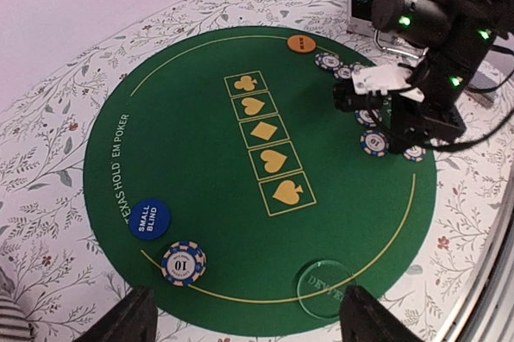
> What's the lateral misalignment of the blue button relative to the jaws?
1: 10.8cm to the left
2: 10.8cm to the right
1: 10.8cm to the left
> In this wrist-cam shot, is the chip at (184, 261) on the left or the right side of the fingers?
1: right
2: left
2: left
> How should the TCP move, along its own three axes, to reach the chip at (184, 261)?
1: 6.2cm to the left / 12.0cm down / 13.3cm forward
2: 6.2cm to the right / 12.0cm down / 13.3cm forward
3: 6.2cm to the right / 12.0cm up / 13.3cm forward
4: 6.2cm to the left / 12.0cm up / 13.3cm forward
1: 6.2cm to the left / 12.0cm down / 13.3cm forward
